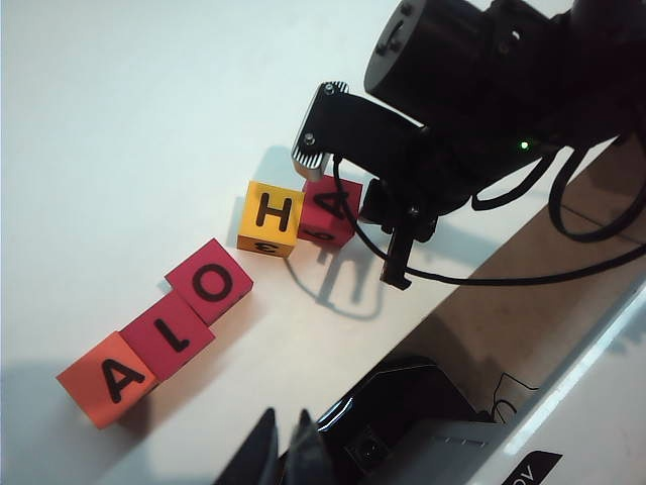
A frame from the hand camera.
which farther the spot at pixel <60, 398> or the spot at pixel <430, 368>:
The spot at pixel <430, 368>
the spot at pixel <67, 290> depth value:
39.8 cm
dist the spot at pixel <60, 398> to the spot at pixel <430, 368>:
97.2 cm
